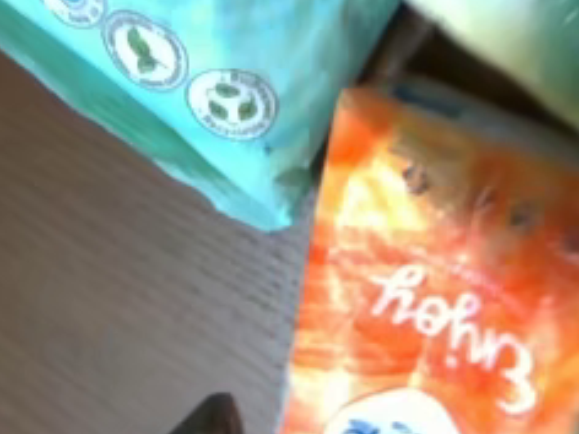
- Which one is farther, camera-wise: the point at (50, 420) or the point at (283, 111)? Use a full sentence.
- Of the point at (50, 420) and the point at (283, 111), the more remote from the camera is the point at (50, 420).
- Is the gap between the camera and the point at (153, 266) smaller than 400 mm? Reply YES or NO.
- YES
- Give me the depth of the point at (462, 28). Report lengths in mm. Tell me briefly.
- The point at (462, 28) is at a depth of 113 mm.
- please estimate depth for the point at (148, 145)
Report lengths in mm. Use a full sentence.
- Seen from the camera, the point at (148, 145) lies at a depth of 144 mm.
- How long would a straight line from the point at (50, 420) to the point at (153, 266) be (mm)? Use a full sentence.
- Measured in 3D, the distance from the point at (50, 420) to the point at (153, 266) is 63 mm.
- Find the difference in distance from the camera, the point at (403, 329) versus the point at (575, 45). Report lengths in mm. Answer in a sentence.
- The distance from the camera to the point at (403, 329) minus the distance to the point at (575, 45) comes out to 26 mm.
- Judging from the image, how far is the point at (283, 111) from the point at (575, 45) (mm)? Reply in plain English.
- Straight-line distance, the point at (283, 111) to the point at (575, 45): 49 mm.
